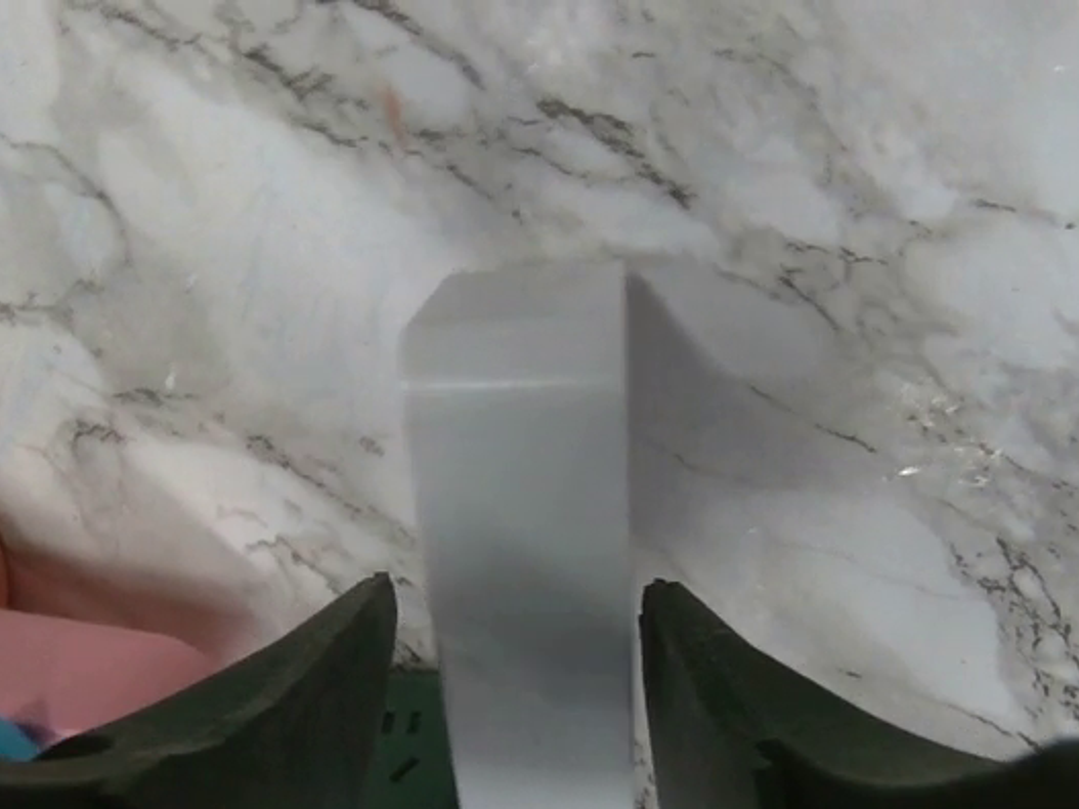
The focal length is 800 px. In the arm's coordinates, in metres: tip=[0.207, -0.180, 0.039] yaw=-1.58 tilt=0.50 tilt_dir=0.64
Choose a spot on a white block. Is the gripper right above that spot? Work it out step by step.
White block: pixel (512, 410)
Where the gripper would land: (524, 602)
Gap right in the image ≈ 0.009 m
Gap up in the image ≈ 0.048 m
Image right, in the arm's axes = (cos(yaw), sin(yaw)) = (cos(-1.58), sin(-1.58)) = (-0.009, -1.000)
Image up, in the arm's axes = (-sin(yaw), cos(yaw)) = (1.000, -0.009)
Move = gap right × image right + gap up × image up = 0.009 × (-0.009, -1.000) + 0.048 × (1.000, -0.009) = (0.048, -0.009) m
New position = tip + move = (0.207, -0.180) + (0.048, -0.009) = (0.255, -0.189) m
Distance to move = √(0.048² + (-0.009)²) = 0.049 m
Lined up (within 0.02 m)? 0.049 ≥ 0.02, so no
